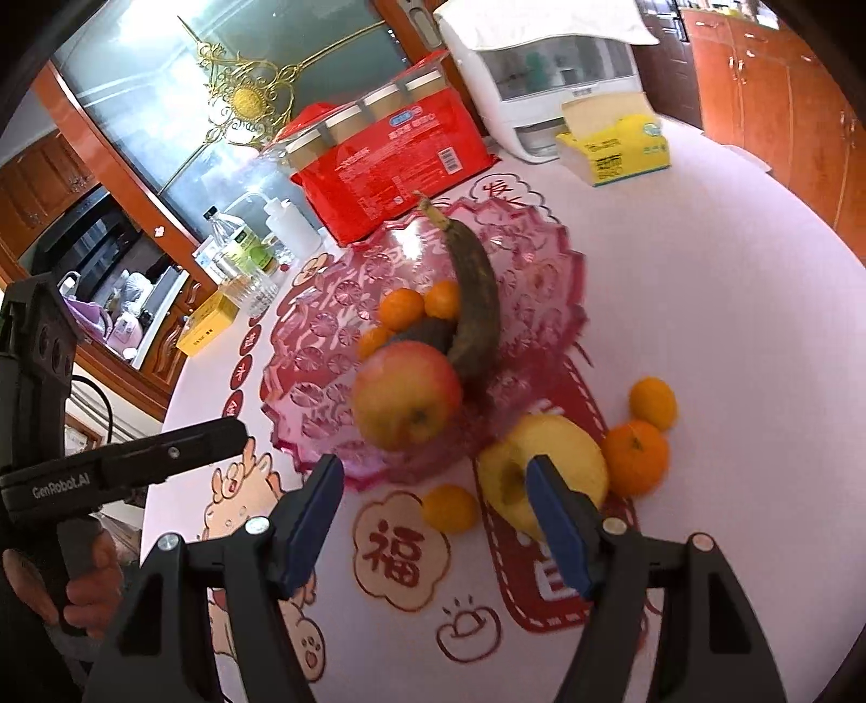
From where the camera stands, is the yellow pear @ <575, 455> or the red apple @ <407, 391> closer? yellow pear
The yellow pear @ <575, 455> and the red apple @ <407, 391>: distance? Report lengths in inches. 4
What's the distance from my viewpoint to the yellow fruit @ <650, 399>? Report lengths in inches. 7
